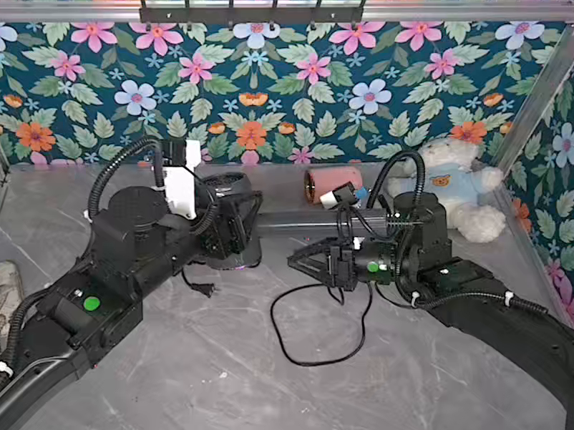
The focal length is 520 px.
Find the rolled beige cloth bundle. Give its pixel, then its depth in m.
(3, 282), 0.991 m
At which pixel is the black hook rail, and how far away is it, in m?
(232, 14), 0.934 m
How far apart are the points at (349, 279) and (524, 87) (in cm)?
68.8
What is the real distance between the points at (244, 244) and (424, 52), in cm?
66.9
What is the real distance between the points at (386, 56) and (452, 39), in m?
0.127
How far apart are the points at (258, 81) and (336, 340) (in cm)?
54.3
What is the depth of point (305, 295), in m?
1.020
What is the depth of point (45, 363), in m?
0.467
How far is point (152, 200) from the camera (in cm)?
51.6
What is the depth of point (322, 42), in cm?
101.8
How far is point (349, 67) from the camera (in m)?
1.062
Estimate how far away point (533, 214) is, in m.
1.154
